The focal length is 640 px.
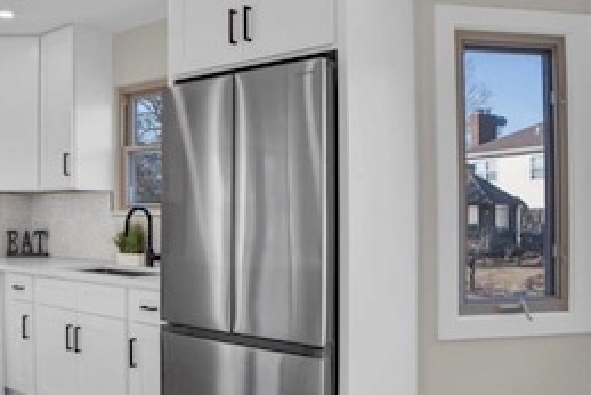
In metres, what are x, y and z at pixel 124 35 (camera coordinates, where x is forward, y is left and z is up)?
(4.36, 1.21, 1.13)

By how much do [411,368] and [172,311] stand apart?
1.16 metres

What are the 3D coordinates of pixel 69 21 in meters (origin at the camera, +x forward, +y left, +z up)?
(4.10, 1.52, 1.17)

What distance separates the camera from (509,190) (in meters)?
3.42

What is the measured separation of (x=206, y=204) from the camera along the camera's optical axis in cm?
274

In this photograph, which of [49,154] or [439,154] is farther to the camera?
[49,154]

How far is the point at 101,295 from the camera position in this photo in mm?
3439

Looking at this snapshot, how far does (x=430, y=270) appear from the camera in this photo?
321 cm

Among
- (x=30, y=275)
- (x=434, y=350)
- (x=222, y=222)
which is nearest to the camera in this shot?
(x=222, y=222)

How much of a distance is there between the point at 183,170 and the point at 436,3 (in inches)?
58.2

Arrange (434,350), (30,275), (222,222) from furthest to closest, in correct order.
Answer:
(30,275) → (434,350) → (222,222)

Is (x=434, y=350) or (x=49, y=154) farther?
(x=49, y=154)

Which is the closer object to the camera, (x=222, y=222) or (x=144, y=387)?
(x=222, y=222)

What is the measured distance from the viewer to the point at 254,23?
2.68 m

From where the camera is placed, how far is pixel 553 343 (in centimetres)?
338

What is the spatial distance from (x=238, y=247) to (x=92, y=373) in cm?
145

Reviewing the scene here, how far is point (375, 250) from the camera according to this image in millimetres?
2737

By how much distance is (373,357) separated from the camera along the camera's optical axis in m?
2.72

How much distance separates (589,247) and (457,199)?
71 centimetres

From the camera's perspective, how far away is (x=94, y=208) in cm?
444

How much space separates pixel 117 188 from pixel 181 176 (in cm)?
170

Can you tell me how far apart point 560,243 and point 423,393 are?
1.04m

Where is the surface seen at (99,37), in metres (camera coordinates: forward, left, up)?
(4.31, 1.38, 1.11)
